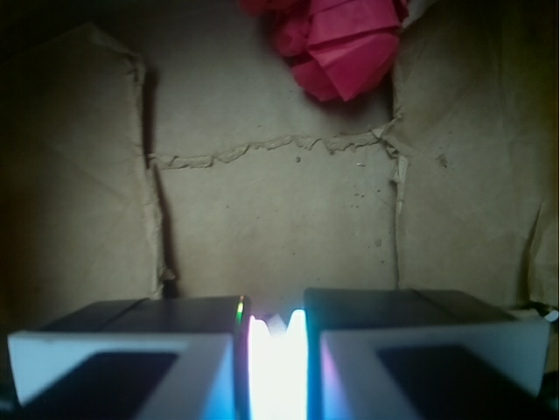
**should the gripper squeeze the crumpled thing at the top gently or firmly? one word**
gently

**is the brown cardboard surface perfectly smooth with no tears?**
No, the cardboard has ragged, torn edges running across it.

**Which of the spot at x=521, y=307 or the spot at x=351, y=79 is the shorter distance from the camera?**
The spot at x=351, y=79.

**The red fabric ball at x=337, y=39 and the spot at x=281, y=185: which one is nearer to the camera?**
The red fabric ball at x=337, y=39.

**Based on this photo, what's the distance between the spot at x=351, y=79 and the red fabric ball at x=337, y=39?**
About 1.2 cm.

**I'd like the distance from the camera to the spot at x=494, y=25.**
About 10.8 cm.

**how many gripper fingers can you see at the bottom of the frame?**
two fingers

